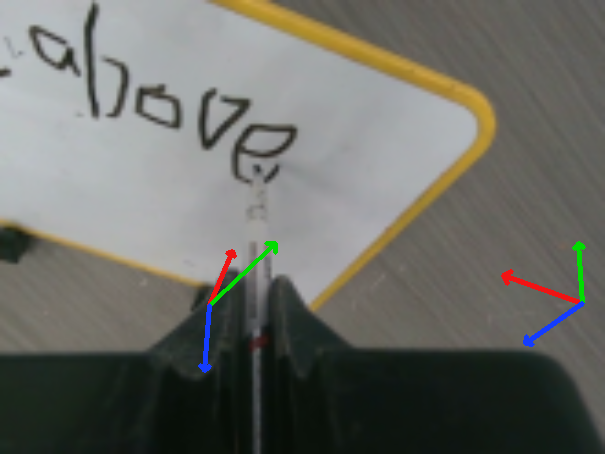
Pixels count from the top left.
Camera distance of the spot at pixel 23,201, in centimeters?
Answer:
Approx. 24.1cm
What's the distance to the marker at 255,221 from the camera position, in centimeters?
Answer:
Approx. 15.1cm
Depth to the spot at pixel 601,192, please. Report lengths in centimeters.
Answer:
Approx. 38.4cm
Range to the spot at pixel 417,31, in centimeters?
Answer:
Approx. 33.4cm
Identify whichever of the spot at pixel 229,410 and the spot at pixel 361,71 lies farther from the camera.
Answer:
The spot at pixel 361,71
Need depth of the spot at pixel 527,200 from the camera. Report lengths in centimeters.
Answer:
Approx. 37.1cm
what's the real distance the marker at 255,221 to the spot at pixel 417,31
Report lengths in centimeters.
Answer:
Approx. 26.2cm
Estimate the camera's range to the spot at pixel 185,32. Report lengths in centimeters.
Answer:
Approx. 14.0cm
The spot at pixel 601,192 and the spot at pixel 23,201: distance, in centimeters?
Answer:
Approx. 46.2cm
